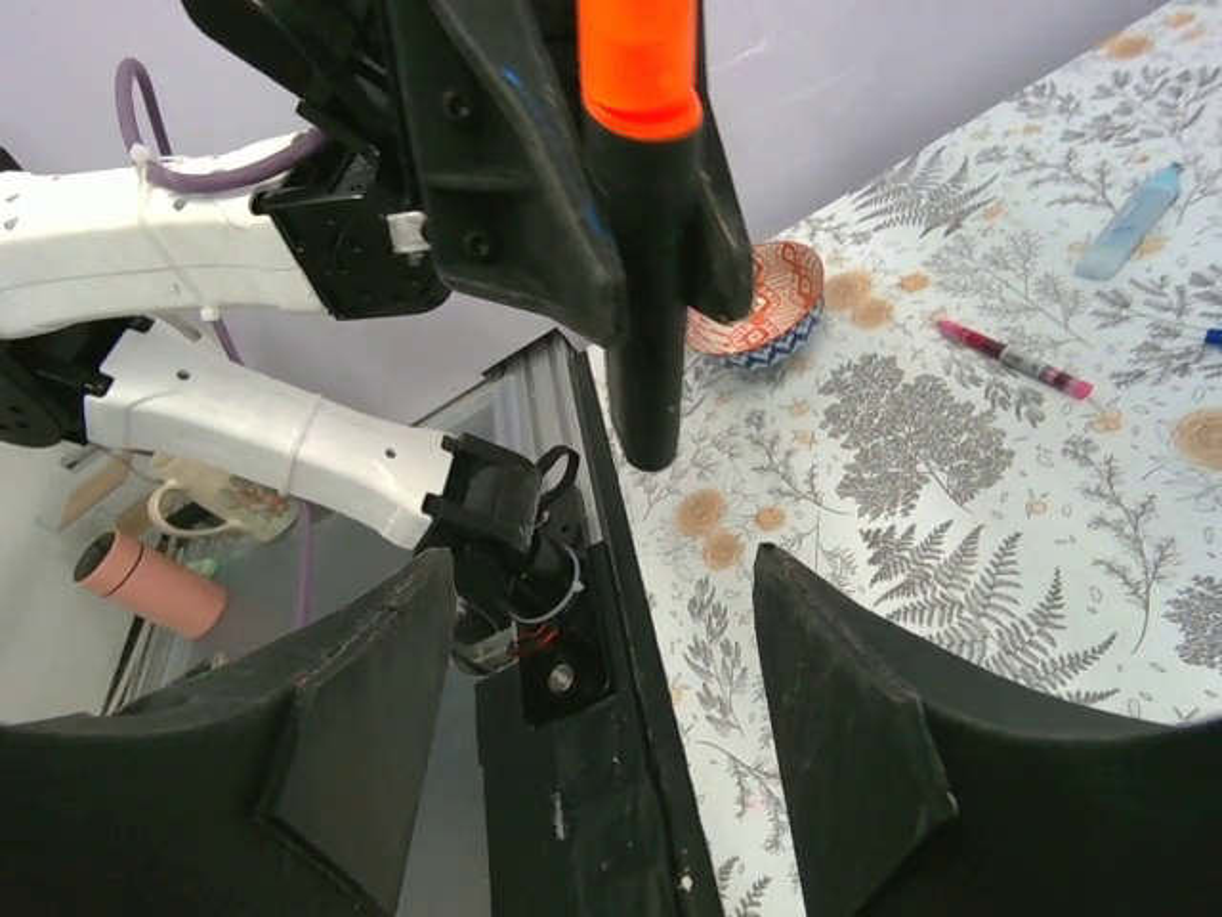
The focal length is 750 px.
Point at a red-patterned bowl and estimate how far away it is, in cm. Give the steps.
Position in the image: (791, 277)
Opposite edges: (718, 355), (816, 257)
Size in pixels = √((816 − 718)² + (355 − 257)²) = 139 px
Physical size ≈ 10.5 cm
Distance = focal length × physical size / size in pixels = 750 × 10.5 / 139 = 56.7 cm
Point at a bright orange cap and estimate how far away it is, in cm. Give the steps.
Position in the image: (634, 42)
Opposite edges: (581, 72), (696, 68)
Size in pixels = √((696 − 581)² + (72 − 68)²) = 115 px
Physical size ≈ 1.6 cm
Distance = focal length × physical size / size in pixels = 750 × 1.6 / 115 = 10.4 cm
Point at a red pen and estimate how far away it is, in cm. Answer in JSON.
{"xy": [978, 342], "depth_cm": 49.6}
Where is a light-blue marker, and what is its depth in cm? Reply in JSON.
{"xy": [1152, 199], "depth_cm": 48.4}
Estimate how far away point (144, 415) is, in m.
0.400
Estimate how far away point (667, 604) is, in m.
0.510
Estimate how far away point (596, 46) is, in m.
0.102
